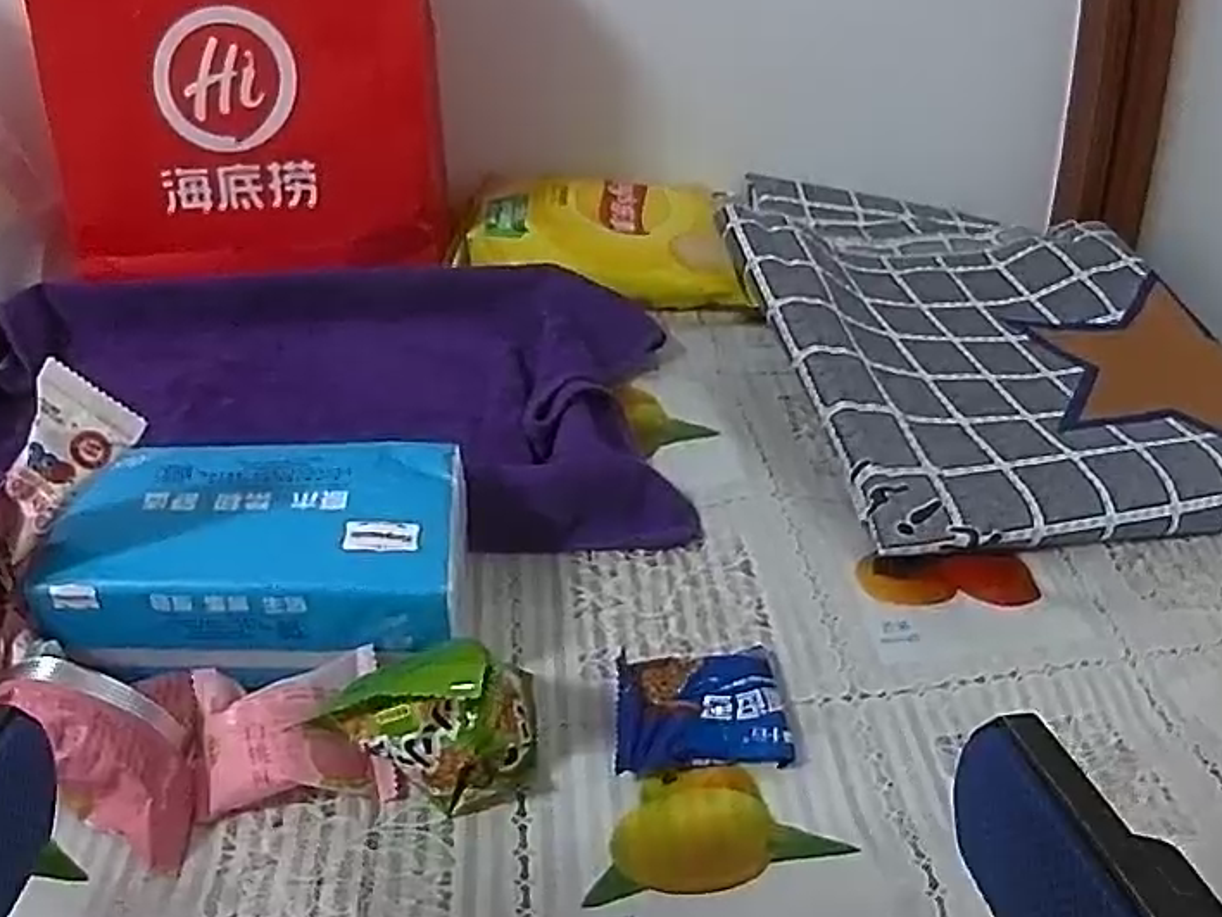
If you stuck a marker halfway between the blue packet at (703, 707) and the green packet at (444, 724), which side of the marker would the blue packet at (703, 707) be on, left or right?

right

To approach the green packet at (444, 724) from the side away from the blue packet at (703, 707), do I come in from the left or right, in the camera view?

left

